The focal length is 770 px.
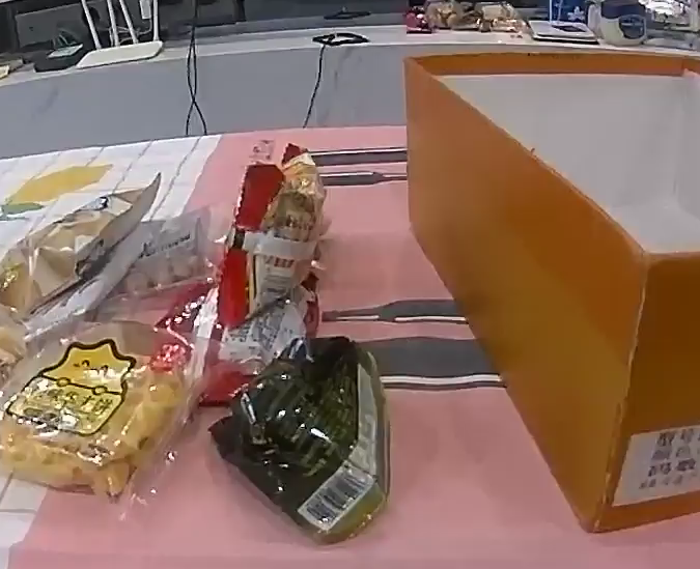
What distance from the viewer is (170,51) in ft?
5.632

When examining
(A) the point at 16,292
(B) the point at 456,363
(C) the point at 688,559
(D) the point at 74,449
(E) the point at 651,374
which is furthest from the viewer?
(A) the point at 16,292

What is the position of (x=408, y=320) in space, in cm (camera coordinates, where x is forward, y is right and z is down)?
(40.5, 3.0, 1.8)

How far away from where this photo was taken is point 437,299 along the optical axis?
1.395 ft

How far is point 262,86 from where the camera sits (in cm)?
166.5

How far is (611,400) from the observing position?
239 mm

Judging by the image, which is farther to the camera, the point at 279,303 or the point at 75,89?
the point at 75,89

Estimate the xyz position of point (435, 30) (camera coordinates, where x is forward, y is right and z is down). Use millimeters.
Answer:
(1735, 204, -591)

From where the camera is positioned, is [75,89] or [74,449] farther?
[75,89]

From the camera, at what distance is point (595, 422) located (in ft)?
0.823

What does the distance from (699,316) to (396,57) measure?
1.494m

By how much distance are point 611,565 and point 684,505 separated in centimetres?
4.1

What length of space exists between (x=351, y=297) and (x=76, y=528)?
206 millimetres

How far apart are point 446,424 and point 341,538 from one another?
0.080 m

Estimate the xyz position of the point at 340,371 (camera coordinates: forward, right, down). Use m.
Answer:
(0.285, -0.003, 0.032)

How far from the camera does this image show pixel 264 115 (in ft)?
5.562

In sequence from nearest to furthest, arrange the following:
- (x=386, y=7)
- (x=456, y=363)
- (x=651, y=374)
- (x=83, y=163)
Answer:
(x=651, y=374), (x=456, y=363), (x=83, y=163), (x=386, y=7)

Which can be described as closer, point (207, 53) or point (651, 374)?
point (651, 374)

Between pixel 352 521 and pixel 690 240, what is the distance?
0.336 m

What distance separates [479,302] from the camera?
14.66 inches

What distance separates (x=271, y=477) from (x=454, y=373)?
4.74 inches

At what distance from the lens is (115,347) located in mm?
325

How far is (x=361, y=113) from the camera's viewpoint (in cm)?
168.7
